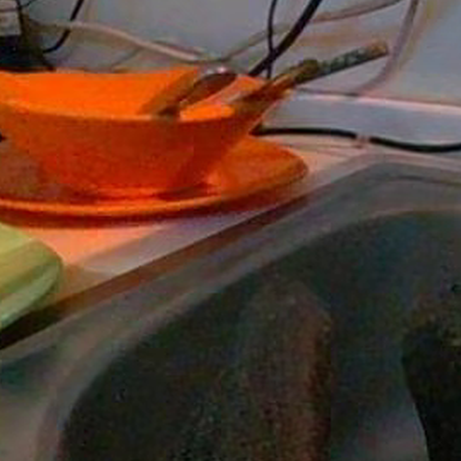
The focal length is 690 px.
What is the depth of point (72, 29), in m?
0.67
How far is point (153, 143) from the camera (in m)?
0.35
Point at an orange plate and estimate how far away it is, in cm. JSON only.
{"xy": [5, 179], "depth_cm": 40.7}
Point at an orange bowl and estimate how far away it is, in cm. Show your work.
Location: (77, 120)
Edge pixels: (3, 134), (251, 130)
Size in the image = √((251 - 3)² + (134 - 130)²) = 248 px
True size ≈ 12.9 cm
Depth = focal length × true size / size in the image = 690 × 12.9 / 248 = 35.9 cm
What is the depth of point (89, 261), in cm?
31.2
